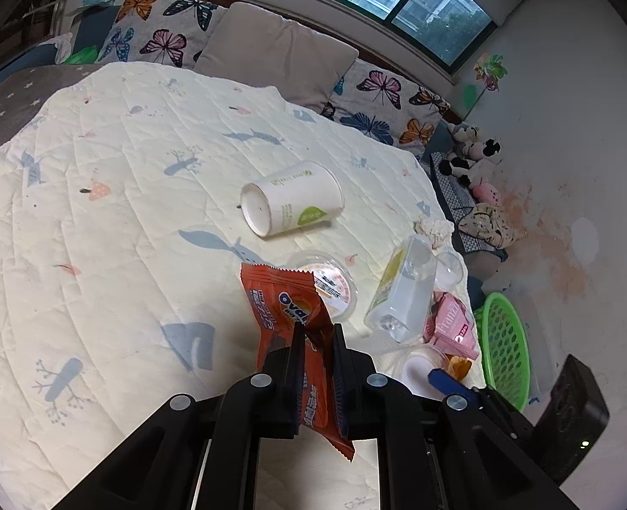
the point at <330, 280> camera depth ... 23.6 cm
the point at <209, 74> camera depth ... 80.8 cm
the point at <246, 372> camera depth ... 18.5 cm
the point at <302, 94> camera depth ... 92.6 cm
